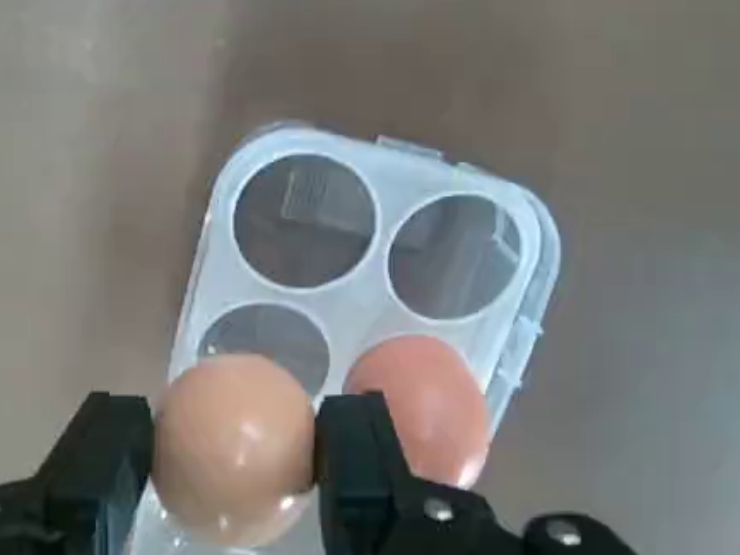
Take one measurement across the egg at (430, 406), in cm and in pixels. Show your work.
Physical size ≈ 4.3 cm
Edge pixels: (380, 345), (481, 468)
Size in the image = √((481 - 380)² + (468 - 345)²) = 159 px
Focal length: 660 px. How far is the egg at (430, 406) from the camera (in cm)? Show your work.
Distance = focal length · physical size / size in the image = 660 · 4.3 / 159 = 17.8 cm
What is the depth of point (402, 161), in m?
0.182
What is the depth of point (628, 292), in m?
0.231
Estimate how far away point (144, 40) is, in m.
0.200
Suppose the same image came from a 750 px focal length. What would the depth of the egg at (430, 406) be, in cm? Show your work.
Distance = focal length · physical size / size in the image = 750 · 4.3 / 159 = 20.3 cm
